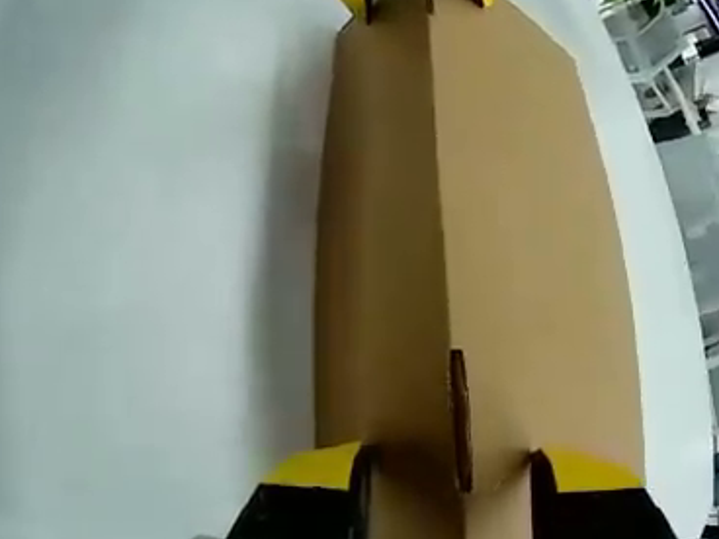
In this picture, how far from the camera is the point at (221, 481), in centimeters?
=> 15.4 cm from the camera.
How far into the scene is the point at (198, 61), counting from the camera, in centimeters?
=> The depth is 19.1 cm.
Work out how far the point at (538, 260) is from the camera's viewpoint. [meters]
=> Somewhere near 0.145 m.
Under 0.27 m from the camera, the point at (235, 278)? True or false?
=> true
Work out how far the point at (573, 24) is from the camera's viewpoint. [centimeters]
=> 65.2 cm, roughly.
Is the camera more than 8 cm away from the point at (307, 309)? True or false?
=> true
